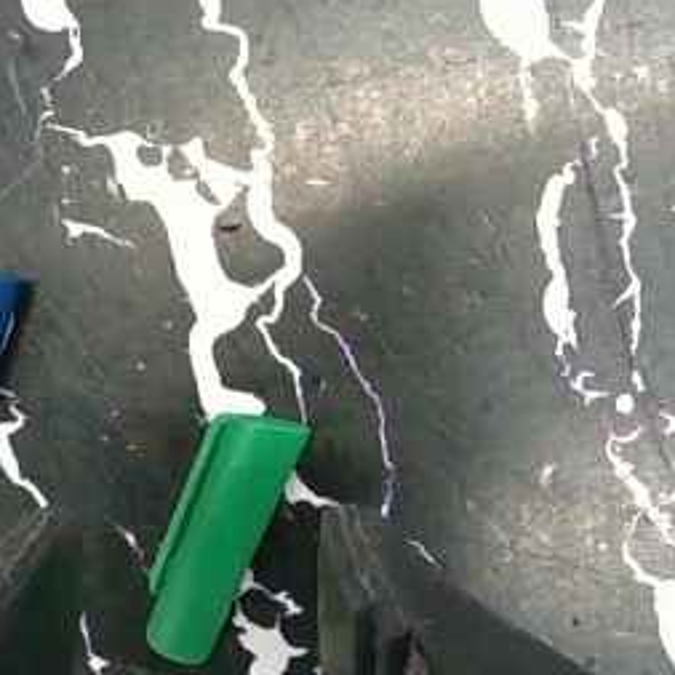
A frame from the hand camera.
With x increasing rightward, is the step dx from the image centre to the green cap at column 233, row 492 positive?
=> no
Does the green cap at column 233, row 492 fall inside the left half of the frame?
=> yes
